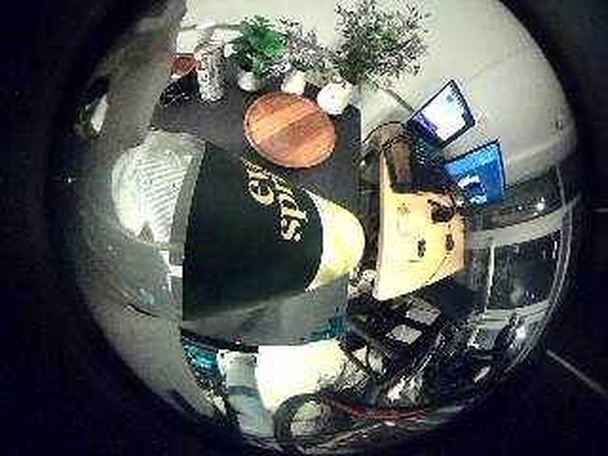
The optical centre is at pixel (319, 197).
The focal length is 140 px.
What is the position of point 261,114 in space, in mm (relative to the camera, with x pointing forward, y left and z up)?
(334, 166, 211)

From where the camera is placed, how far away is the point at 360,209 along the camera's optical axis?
82.0 centimetres

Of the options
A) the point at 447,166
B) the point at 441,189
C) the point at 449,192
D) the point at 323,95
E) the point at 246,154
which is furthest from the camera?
the point at 449,192

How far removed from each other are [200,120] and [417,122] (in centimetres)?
71.6

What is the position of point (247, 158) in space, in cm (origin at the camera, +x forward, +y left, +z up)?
(33.3, 19.2, 8.9)

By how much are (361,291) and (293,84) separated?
1667 millimetres

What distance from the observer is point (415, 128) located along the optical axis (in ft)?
1.538

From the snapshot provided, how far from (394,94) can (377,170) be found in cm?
68.6

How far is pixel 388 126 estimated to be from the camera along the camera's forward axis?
69.0 cm

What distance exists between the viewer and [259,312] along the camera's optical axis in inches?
10.04

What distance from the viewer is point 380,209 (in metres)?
0.529

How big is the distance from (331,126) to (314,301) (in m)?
0.507

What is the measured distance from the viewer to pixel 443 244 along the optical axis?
70.8 centimetres

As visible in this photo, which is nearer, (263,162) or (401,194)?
(263,162)

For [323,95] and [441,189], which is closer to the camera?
[323,95]

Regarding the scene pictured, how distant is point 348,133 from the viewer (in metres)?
0.512

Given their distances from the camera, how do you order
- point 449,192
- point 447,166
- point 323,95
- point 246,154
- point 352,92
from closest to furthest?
point 246,154, point 352,92, point 323,95, point 447,166, point 449,192

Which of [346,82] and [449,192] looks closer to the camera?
[346,82]

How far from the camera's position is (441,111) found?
1.235 feet

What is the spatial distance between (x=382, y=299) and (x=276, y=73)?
0.760 meters

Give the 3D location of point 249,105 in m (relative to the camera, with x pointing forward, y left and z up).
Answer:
(0.365, 0.225, 0.271)

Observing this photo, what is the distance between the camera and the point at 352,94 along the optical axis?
0.379m

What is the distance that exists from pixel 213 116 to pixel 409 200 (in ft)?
2.673
